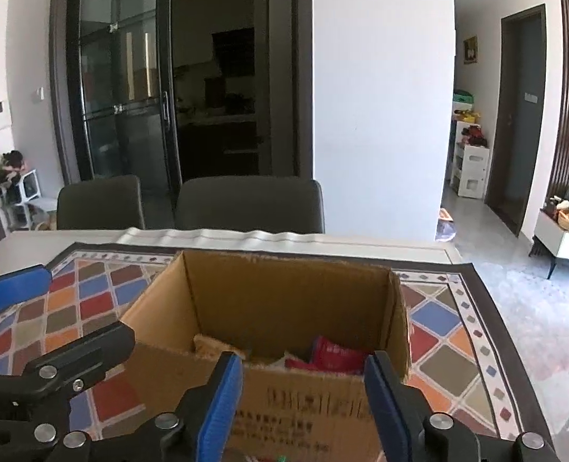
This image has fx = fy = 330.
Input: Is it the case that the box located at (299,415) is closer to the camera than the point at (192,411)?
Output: No
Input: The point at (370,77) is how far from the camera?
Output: 122.6 cm
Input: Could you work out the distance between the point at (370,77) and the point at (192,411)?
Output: 139.6 cm
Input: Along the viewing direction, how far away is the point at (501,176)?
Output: 288.1 cm
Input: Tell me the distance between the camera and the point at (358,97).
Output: 127.2 cm
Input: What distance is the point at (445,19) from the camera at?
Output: 104.2 cm
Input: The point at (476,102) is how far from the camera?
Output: 318.3 cm
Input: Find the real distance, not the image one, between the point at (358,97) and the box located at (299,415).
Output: 130.7 cm
